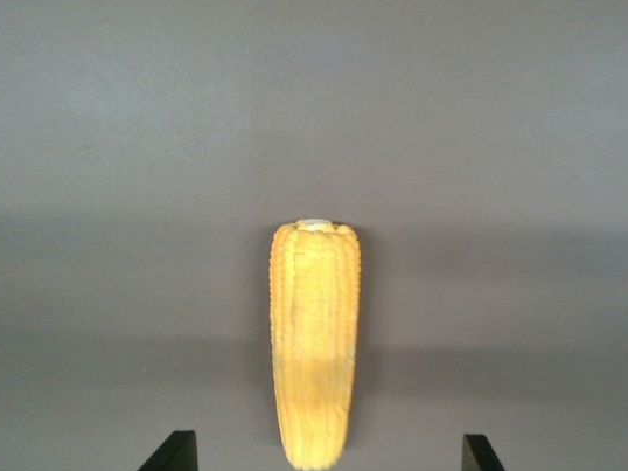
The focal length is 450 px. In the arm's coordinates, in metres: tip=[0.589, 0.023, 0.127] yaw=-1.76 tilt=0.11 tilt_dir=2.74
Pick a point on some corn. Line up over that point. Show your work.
Corn: at (316, 343)
Going straight down, the gripper lands at: (346, 347)
Offset right in the picture ≈ -0.016 m
Offset up in the picture ≈ 0.006 m
Picture right, in the arm's axes = (cos(yaw), sin(yaw)) = (cos(-1.76), sin(-1.76)) = (-0.188, -0.982)
Picture up, in the arm's axes = (-sin(yaw), cos(yaw)) = (0.982, -0.188)
Move = offset right × picture right + offset up × picture up = -0.016 × (-0.188, -0.982) + 0.006 × (0.982, -0.188) = (0.009, 0.015) m
Target = tip + move = (0.589, 0.023) + (0.009, 0.015) = (0.598, 0.038) m
Distance to move = √(0.009² + 0.015²) = 0.017 m
Lined up already (within 0.02 m)? 0.017 < 0.02, so yes
